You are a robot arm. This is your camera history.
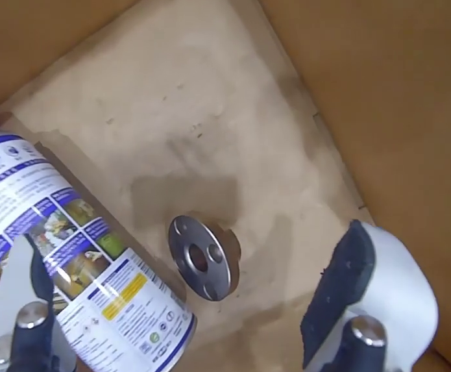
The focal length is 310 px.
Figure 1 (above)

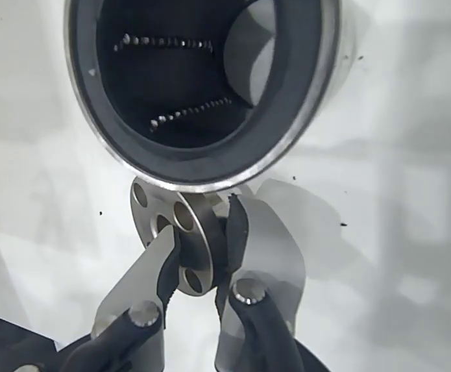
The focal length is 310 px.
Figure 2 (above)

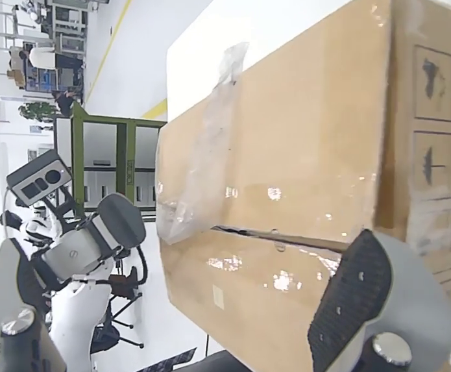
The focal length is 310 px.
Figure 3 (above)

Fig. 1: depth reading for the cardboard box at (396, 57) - 11 cm
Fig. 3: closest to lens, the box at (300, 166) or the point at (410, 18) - the point at (410, 18)
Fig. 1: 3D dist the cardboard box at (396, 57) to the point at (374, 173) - 7 cm
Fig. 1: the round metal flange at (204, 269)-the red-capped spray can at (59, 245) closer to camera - the red-capped spray can
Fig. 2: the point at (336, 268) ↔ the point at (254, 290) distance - 6 cm
